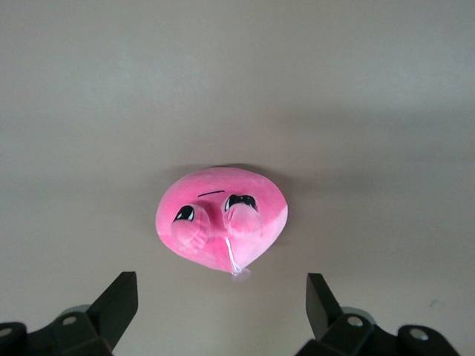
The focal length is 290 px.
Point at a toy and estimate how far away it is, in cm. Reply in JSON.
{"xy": [228, 215], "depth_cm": 31.5}
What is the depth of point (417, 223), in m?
0.49
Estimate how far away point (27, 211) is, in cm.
50.8
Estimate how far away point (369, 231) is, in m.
0.50
